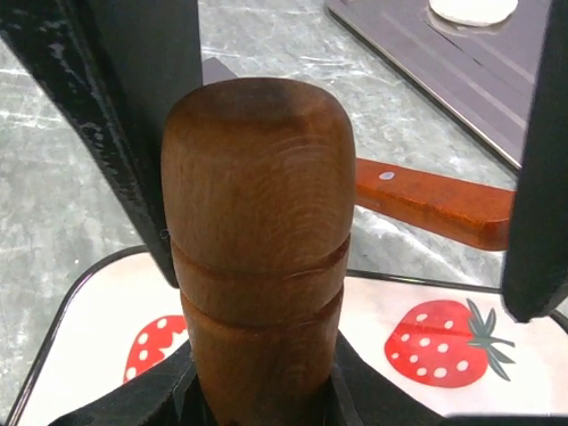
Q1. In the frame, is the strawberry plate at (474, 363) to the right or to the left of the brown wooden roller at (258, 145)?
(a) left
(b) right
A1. (b) right

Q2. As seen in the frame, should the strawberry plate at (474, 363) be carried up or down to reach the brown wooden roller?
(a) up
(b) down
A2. (a) up

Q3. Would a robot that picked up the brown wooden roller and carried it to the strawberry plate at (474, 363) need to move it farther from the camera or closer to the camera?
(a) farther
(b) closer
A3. (a) farther

